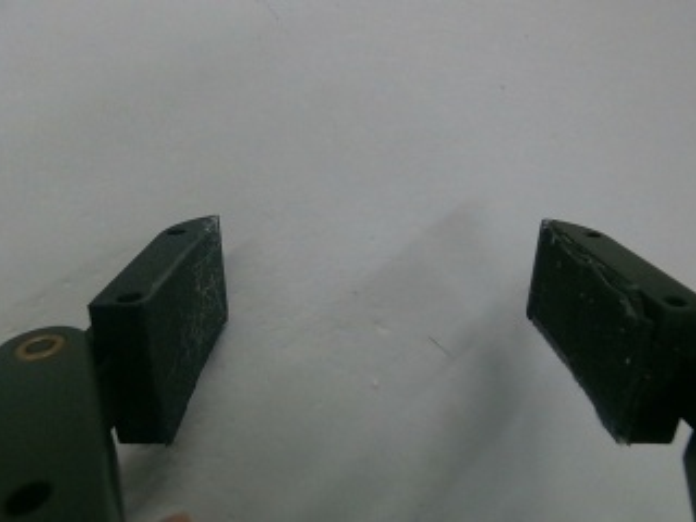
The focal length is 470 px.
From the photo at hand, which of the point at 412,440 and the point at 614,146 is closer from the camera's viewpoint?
the point at 412,440

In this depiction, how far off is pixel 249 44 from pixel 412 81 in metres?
0.048

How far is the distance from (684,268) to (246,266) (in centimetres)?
12.2

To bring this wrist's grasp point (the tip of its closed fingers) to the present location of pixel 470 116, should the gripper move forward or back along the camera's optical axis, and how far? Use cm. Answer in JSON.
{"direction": "forward", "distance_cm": 3.0}

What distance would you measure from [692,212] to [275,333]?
0.427ft

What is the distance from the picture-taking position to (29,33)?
120mm

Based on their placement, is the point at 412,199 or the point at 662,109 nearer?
the point at 412,199

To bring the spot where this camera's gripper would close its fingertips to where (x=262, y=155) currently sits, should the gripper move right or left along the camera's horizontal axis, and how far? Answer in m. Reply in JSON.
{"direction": "left", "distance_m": 0.027}

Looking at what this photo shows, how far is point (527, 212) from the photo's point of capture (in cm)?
13.1

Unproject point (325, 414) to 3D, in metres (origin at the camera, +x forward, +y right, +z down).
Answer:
(0.103, -0.005, 0.033)

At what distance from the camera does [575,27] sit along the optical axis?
15.9 centimetres

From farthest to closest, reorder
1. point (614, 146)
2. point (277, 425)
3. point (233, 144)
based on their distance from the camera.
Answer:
point (614, 146) > point (233, 144) > point (277, 425)

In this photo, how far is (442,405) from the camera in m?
0.108

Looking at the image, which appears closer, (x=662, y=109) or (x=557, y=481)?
(x=557, y=481)

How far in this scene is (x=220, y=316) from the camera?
0.103 meters

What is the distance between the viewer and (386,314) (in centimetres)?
11.3

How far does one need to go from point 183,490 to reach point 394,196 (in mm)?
83

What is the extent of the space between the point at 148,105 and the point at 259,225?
0.141 ft

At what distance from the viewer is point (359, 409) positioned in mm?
104

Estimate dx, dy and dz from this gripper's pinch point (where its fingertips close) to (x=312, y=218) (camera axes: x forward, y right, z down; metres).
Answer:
(0.010, -0.014, -0.006)

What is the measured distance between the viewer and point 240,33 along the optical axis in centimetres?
13.3

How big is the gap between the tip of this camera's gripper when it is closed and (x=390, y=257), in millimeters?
13

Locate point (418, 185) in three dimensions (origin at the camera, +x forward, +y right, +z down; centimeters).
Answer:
(12.7, 1.9, -2.0)

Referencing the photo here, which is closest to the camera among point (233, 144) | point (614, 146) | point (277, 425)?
point (277, 425)

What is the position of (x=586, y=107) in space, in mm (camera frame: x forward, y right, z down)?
(148, 75, -48)

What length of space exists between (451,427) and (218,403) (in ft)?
0.170

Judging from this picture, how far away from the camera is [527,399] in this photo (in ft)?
0.368
